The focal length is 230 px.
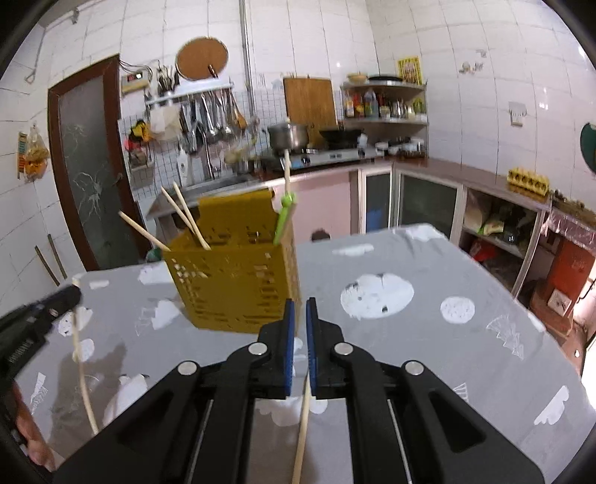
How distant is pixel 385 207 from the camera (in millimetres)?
1559

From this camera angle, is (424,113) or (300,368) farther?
(424,113)

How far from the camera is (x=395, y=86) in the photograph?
1449 millimetres

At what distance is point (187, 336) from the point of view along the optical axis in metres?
0.280

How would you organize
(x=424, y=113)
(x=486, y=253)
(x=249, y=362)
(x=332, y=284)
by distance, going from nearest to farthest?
(x=249, y=362), (x=332, y=284), (x=486, y=253), (x=424, y=113)

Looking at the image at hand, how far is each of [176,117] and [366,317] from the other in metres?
1.446

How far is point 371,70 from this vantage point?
1.680 m

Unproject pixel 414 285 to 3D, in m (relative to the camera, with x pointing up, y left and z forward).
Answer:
(-0.064, -0.181, 0.325)

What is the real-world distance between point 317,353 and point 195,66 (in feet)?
5.691

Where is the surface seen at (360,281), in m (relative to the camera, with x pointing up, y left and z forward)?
(-0.059, -0.098, 0.352)

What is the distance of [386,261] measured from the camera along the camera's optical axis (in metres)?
0.390

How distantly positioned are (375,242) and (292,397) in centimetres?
33.9

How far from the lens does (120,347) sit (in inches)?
9.73

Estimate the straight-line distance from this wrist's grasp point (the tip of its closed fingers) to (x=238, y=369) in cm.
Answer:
6.7

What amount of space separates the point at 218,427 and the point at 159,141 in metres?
1.640

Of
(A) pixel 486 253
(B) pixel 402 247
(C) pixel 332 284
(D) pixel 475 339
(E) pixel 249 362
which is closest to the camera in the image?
(E) pixel 249 362

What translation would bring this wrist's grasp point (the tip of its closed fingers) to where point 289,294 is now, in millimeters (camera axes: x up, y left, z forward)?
(-19, 12, 119)

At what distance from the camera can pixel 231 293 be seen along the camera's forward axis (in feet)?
0.837

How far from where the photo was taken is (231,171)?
148.0cm

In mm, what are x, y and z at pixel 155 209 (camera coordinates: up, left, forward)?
(169, 690, 945)

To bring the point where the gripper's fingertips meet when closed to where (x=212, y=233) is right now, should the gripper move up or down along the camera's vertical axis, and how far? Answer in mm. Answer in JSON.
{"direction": "up", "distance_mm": 51}

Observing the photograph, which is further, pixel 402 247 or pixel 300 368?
pixel 402 247

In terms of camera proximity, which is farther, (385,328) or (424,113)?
(424,113)

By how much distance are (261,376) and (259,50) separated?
6.221ft

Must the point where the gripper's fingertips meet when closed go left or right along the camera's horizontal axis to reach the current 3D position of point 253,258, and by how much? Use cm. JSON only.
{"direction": "left", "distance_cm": 4.7}

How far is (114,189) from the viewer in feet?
3.829

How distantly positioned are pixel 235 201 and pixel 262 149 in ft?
4.641
